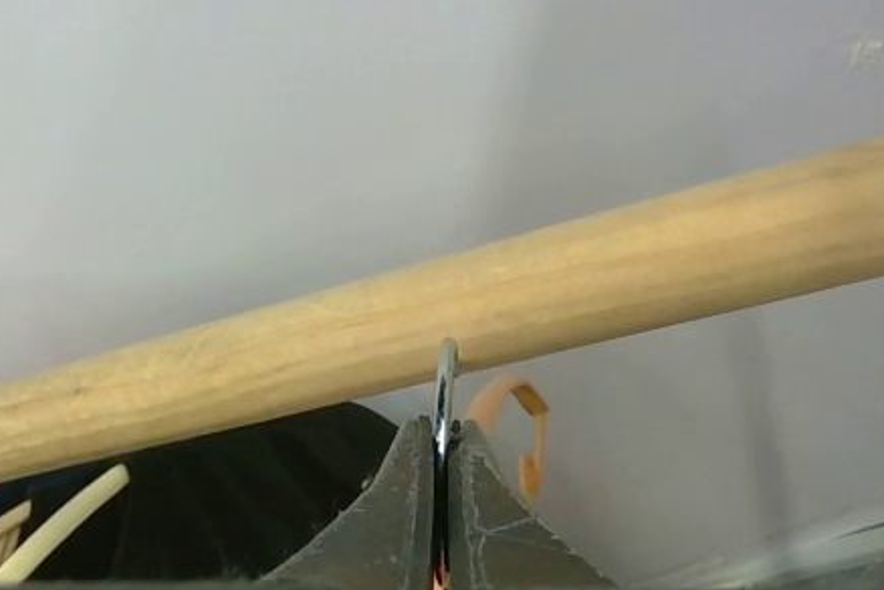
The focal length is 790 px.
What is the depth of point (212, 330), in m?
0.21
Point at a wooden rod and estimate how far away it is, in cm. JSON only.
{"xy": [882, 207], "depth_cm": 15.6}
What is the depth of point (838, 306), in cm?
52.6
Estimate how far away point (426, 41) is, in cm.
40.1
